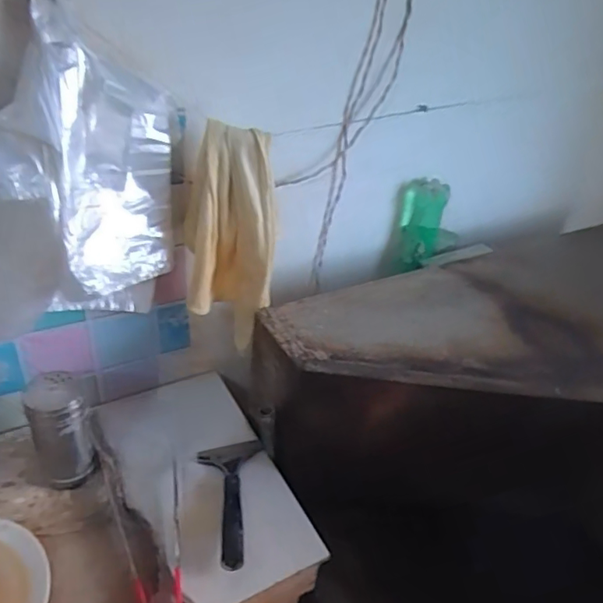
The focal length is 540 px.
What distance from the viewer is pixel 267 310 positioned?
2.692 feet

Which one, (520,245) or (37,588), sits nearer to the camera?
(37,588)

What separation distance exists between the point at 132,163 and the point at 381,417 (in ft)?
1.59

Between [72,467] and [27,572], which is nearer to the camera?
[27,572]

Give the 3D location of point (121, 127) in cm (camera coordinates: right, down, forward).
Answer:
(-22.2, -21.4, 66.8)

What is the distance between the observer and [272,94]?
0.90 metres

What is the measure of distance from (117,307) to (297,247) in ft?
1.08

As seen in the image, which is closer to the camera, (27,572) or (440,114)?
(27,572)

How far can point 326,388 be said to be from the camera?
732 mm

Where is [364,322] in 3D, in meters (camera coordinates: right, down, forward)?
(0.095, 0.032, 0.800)

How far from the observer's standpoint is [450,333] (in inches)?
31.54

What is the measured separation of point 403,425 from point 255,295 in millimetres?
291

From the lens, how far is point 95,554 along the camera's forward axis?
2.294 ft

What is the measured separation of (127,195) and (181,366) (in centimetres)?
37.1

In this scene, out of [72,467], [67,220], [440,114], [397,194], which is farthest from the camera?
[397,194]

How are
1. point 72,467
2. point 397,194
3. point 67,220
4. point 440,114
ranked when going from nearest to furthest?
point 67,220 → point 72,467 → point 440,114 → point 397,194

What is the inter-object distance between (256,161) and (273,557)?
531 millimetres

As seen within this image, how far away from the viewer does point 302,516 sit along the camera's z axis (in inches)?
31.20

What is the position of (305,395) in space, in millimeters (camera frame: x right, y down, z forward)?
(6, 130, 744)

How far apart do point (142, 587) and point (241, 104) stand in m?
0.77

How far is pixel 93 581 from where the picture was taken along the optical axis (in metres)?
0.67

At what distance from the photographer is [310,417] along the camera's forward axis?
77.3cm

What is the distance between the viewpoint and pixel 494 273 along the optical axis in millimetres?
961
